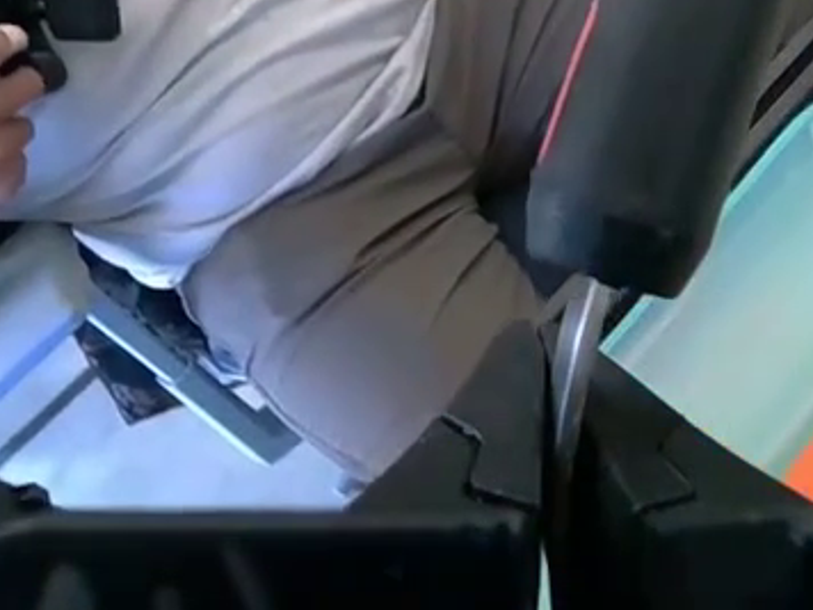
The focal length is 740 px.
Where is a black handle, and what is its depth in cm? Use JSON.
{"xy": [636, 174], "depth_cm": 6.7}
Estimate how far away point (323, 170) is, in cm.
57.1
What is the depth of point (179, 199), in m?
0.547
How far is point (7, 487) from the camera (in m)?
0.343
